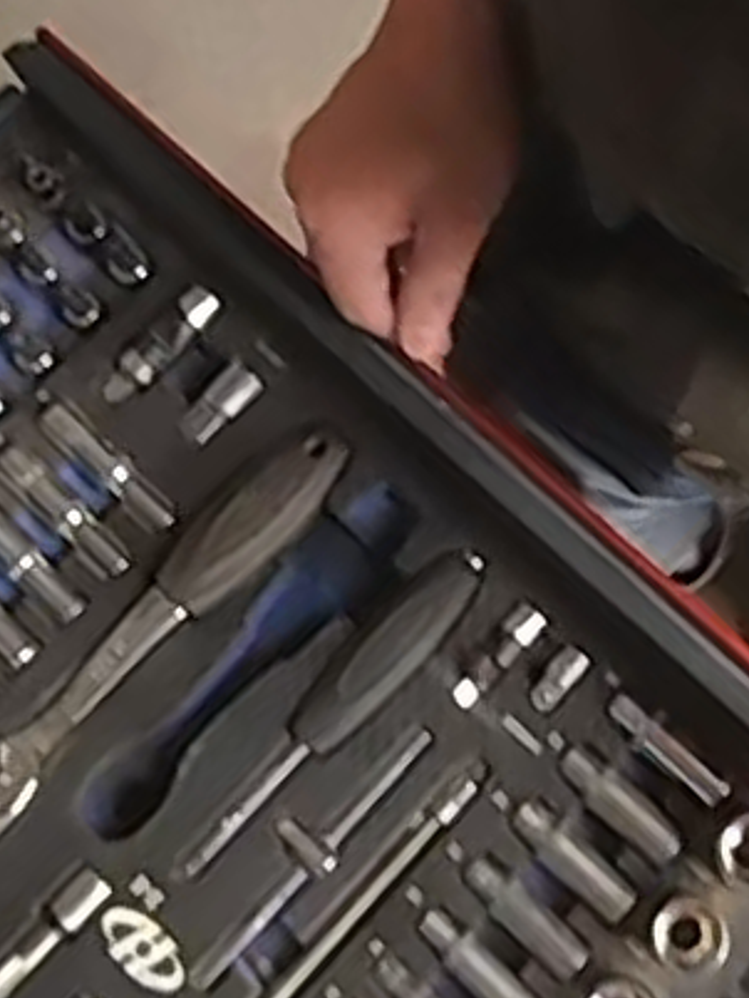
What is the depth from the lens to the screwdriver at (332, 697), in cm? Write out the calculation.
Edges: (480, 559), (178, 870)
True span parallel to the image plane: about 15.8 cm
Apparent span = sqrt((480 - 178)^2 + (870 - 559)^2) = 434 px
Focal length: about 1430 px
Distance from the camera = focal length * true span / apparent span = 1430 * 15.8 / 434 = 52.1 cm
